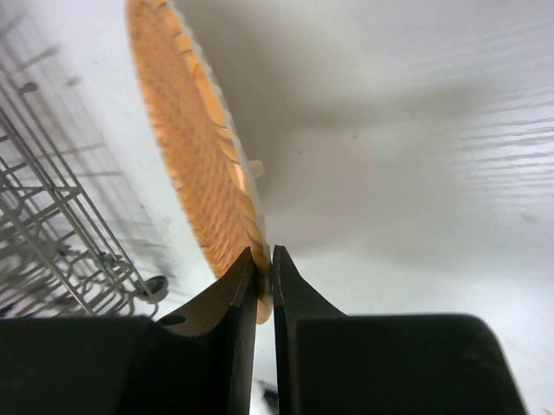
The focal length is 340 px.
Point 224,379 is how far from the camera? Maybe 5.7 cm.
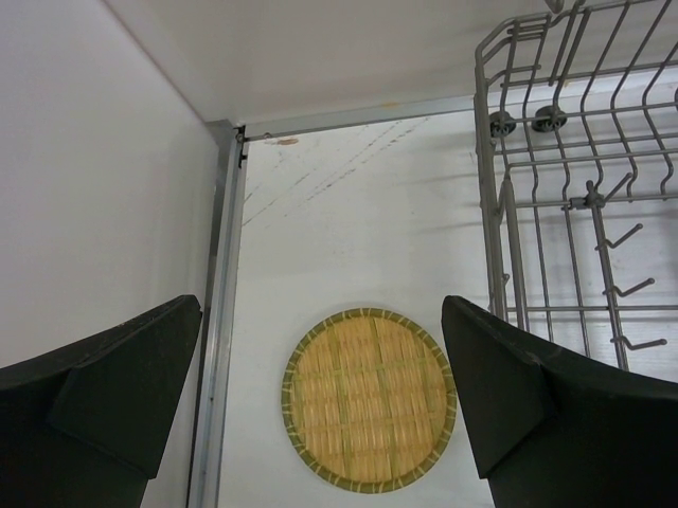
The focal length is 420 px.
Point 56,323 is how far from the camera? Maybe 35.1 cm.
